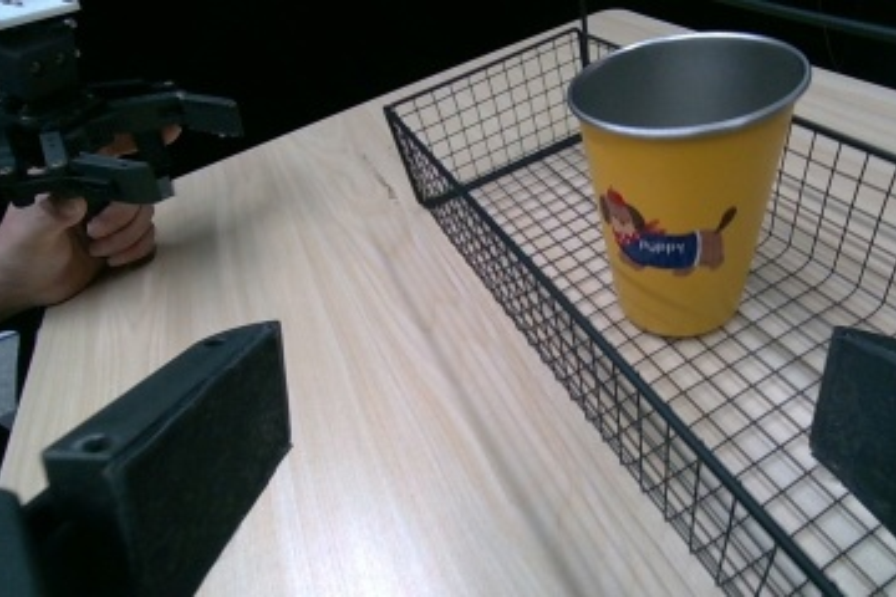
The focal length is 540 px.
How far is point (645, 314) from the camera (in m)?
0.250
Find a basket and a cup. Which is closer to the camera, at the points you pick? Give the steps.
Basket: pixel (728, 429), depth ≈ 21.9 cm
Cup: pixel (683, 100), depth ≈ 24.2 cm
Compare the depths: 21.9 < 24.2
Closer: basket
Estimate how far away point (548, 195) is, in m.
0.366
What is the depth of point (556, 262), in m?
0.316
